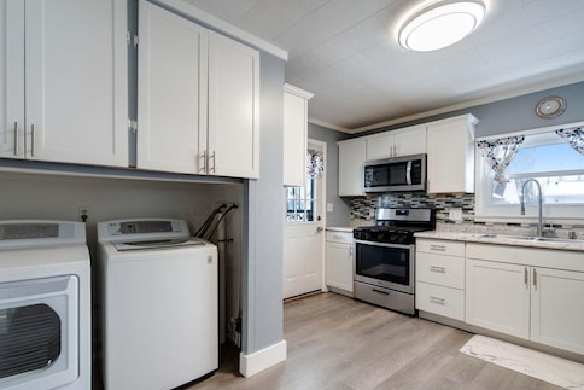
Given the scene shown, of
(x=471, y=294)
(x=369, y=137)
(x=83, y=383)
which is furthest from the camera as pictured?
(x=369, y=137)

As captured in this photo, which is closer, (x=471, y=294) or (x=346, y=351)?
(x=346, y=351)

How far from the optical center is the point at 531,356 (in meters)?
2.36

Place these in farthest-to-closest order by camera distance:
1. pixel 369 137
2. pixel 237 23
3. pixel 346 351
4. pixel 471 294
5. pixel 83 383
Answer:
pixel 369 137 → pixel 471 294 → pixel 346 351 → pixel 237 23 → pixel 83 383

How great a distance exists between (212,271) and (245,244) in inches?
11.1

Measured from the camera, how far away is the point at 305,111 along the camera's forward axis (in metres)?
2.59

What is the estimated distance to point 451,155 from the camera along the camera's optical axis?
335cm

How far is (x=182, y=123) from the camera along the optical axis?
1.62 m

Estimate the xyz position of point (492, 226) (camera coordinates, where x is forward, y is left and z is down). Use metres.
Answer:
(3.25, -2.12, 0.35)

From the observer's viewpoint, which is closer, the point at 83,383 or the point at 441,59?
the point at 83,383

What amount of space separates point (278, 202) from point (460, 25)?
1617 mm

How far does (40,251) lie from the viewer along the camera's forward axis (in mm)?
1383

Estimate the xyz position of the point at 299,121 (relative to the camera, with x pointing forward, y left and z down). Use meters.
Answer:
(2.52, -0.04, -0.63)

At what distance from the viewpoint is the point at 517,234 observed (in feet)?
10.1

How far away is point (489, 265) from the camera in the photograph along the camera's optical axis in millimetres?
2691

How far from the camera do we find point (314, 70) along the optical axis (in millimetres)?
2638

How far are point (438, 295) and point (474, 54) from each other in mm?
2182

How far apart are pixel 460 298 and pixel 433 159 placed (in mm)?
1536

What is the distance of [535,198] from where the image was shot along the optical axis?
3.11 meters

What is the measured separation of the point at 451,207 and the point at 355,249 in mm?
1230

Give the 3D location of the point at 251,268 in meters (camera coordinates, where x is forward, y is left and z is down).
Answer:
(1.93, 0.30, 0.52)

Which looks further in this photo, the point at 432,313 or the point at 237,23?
the point at 432,313

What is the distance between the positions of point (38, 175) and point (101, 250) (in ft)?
2.13
